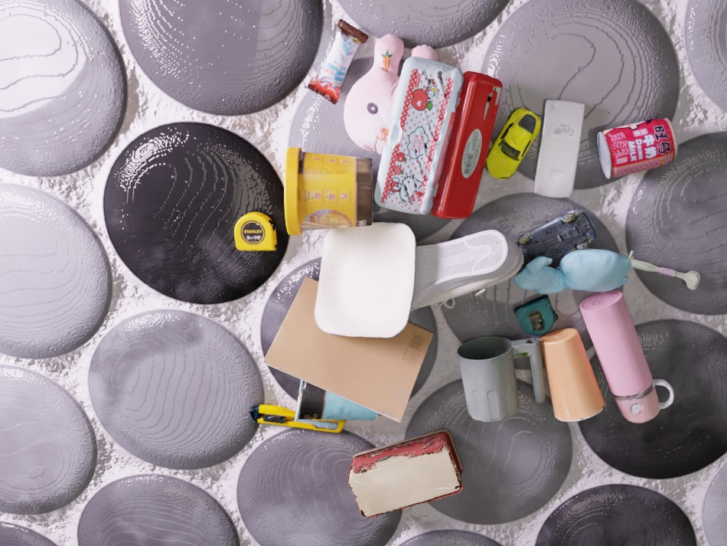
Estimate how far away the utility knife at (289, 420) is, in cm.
110.2
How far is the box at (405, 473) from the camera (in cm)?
109.3
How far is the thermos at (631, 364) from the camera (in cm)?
104.0
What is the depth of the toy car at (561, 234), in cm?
101.3
